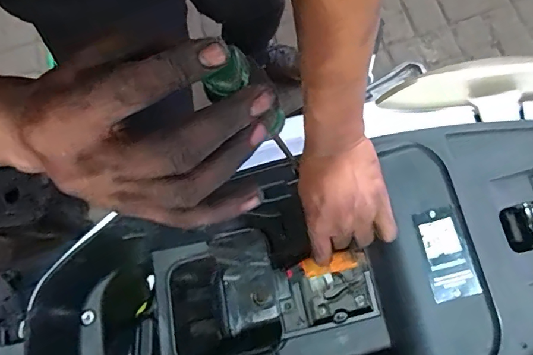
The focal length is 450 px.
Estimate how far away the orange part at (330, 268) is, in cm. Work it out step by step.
Endpoints: (301, 270), (358, 258)
True span ≈ 7.8 cm
Apparent span = √((358 − 301)² + (270 − 258)²) = 58 px
Depth = focal length × true span ÷ apparent span = 450 × 7.8 ÷ 58 = 60.5 cm
